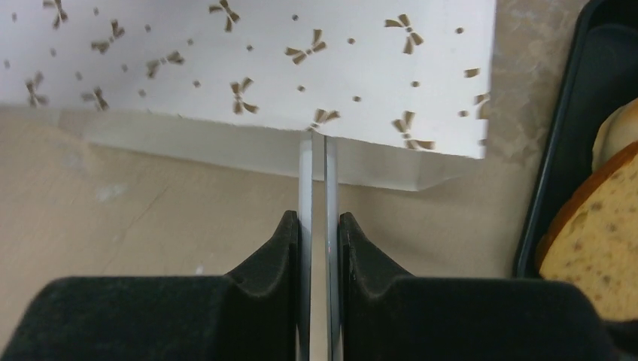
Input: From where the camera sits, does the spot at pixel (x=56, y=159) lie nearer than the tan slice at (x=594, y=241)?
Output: no
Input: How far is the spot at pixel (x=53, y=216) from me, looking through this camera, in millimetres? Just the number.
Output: 229
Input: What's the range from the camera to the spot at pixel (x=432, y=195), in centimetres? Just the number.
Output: 22.5
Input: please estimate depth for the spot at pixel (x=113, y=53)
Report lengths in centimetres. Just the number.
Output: 12.8
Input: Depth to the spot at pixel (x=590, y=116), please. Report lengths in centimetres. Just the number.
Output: 22.7
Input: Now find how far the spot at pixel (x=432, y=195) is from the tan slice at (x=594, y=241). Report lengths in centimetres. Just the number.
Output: 9.4
